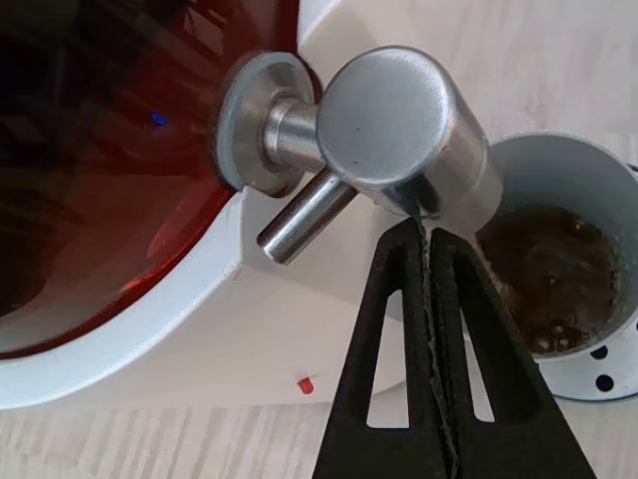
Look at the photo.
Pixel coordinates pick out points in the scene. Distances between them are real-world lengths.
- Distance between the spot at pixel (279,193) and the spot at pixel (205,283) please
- 29mm
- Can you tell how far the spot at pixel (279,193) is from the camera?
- 157mm
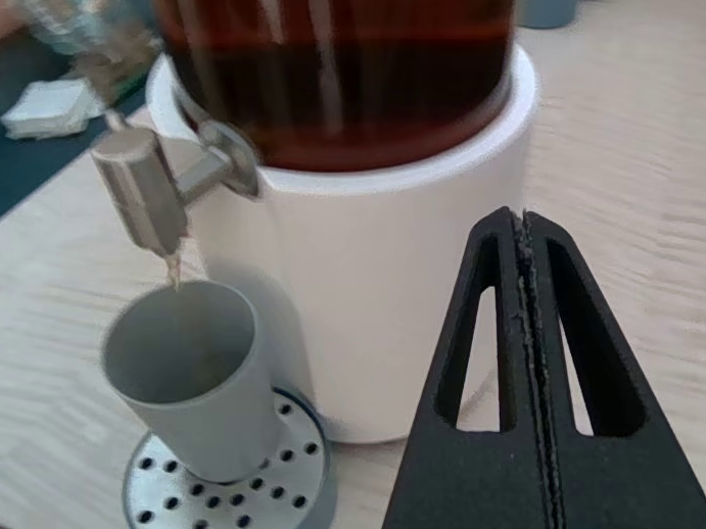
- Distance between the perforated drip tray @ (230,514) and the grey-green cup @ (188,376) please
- 84mm
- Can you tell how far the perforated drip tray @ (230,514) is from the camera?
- 397mm
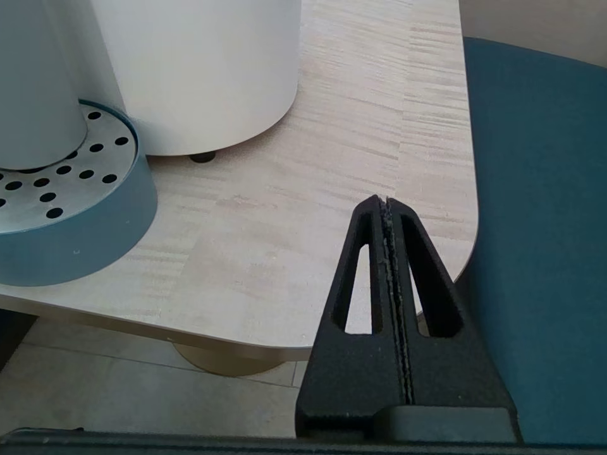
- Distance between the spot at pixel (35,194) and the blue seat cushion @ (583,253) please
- 761mm
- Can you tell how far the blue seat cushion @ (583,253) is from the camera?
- 657mm
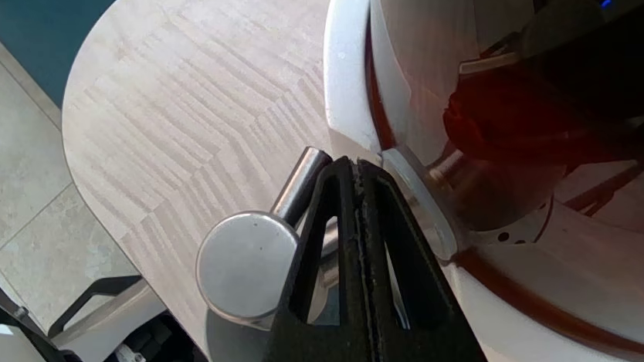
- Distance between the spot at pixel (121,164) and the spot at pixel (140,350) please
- 497mm
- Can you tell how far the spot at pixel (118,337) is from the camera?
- 780mm
